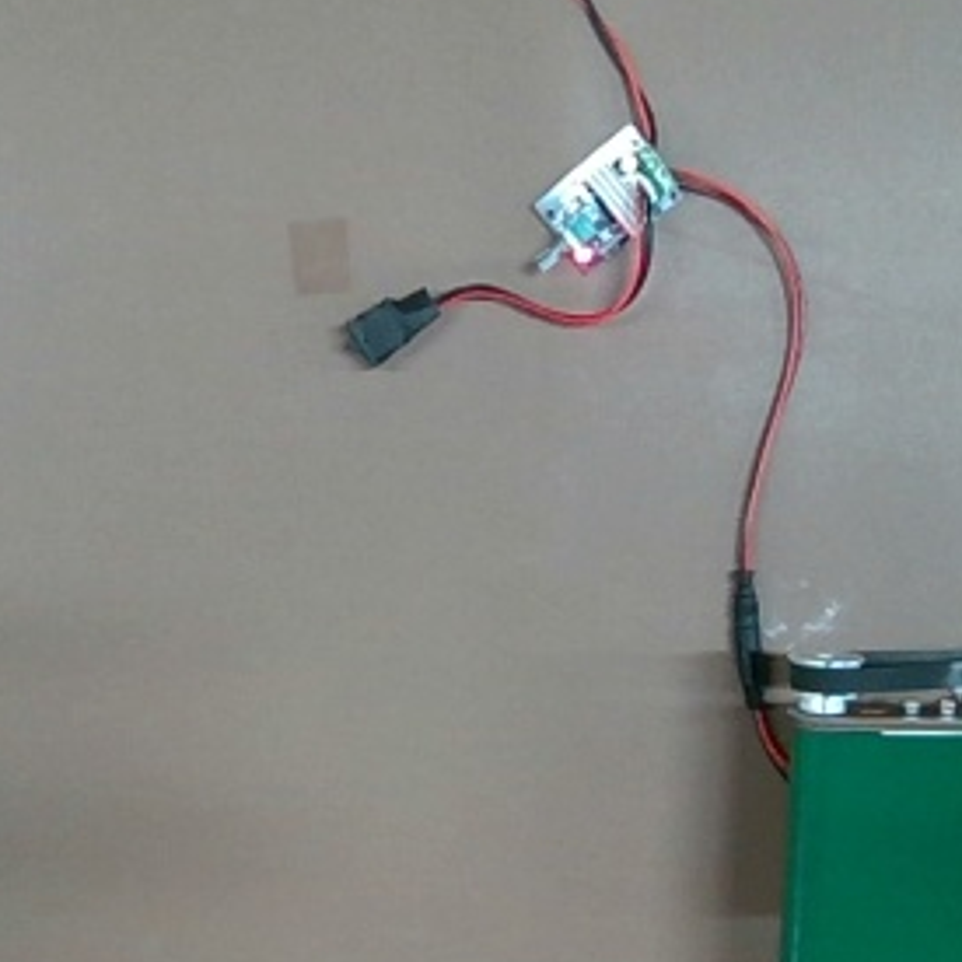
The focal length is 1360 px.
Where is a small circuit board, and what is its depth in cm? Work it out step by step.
Location: (620, 187)
Endpoints: (536, 262), (659, 157)
Size in pixels = sqrt((659 - 536)^2 + (262 - 157)^2) = 162 px
True size: about 6.3 cm
Depth = focal length * true size / size in pixels = 1360 * 6.3 / 162 = 52.9 cm
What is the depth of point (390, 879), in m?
0.597
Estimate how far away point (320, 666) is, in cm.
58.2
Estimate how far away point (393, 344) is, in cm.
54.8
